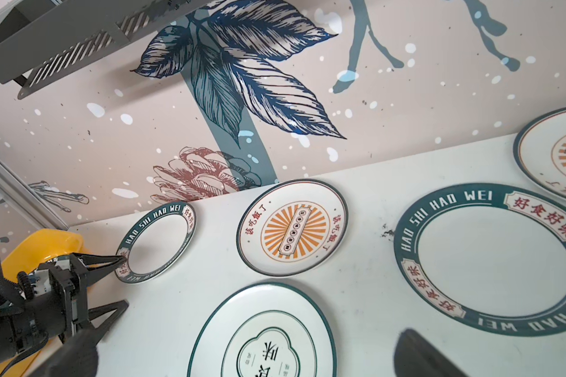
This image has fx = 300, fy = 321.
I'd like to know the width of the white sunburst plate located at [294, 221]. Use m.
Around 0.178 metres
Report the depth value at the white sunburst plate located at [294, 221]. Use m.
Around 0.485 metres
